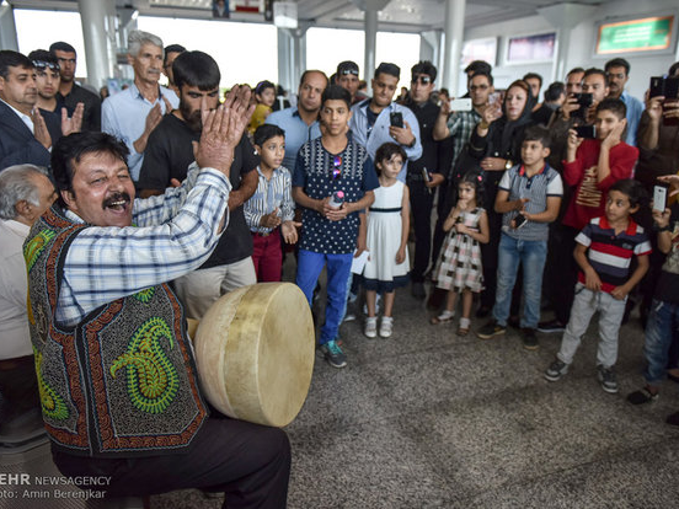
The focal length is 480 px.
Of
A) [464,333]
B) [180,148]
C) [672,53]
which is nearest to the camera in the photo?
[180,148]

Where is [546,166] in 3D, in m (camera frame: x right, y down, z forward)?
(1.55, -0.66, 3.53)

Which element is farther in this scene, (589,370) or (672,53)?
(672,53)

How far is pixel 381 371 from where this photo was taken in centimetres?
331

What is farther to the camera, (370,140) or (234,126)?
(370,140)

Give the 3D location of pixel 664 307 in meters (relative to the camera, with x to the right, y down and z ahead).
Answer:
(1.94, 0.32, 2.79)

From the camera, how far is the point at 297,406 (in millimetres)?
1857

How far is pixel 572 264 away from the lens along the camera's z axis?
3.92 meters

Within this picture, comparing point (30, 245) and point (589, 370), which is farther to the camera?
point (589, 370)

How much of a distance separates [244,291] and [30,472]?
109 cm

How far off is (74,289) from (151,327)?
0.24m

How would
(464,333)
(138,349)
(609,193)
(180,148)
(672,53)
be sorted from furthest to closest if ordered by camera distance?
(672,53) > (464,333) > (609,193) > (180,148) > (138,349)

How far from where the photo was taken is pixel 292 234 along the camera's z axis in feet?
10.6

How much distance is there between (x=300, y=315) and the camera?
1909 millimetres

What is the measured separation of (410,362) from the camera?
3.43 m

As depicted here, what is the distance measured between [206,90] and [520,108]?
105 inches

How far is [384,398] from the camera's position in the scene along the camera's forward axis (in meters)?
2.99

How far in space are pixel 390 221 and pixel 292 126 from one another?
43.2 inches

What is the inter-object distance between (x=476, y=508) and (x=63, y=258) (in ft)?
6.41

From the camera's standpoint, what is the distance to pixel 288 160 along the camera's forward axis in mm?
3845

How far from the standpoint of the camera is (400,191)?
368cm

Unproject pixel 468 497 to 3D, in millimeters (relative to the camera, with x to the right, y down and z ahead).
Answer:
(597, 1127, 2199)

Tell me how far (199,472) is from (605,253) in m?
2.70
